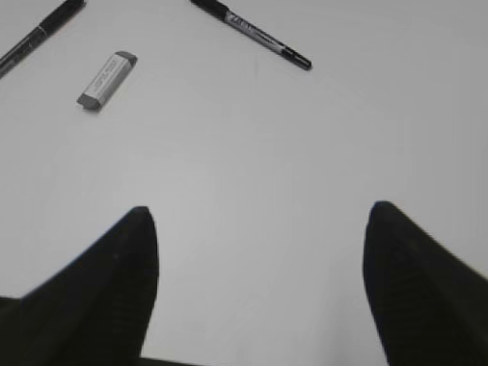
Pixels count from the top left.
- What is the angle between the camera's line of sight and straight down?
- 22°
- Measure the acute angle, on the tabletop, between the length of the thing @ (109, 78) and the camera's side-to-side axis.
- 62°
